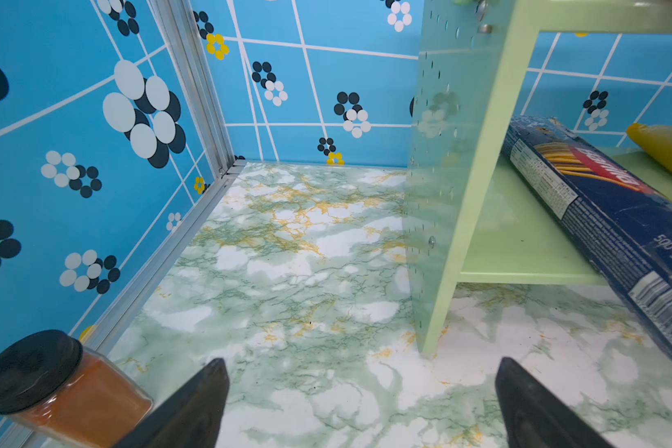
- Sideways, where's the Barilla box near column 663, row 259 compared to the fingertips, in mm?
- 176 millimetres to the right, approximately.
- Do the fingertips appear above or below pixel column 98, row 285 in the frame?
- The fingertips appear below pixel column 98, row 285 in the frame.
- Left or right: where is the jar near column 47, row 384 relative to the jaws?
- Left, no doubt.
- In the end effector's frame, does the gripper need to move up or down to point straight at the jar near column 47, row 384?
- It's down.
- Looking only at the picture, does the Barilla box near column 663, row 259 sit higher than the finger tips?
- Yes.
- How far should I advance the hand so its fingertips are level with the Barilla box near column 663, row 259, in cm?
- About 6.7 centimetres.
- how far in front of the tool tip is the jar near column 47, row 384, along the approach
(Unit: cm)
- About 5.0 centimetres.
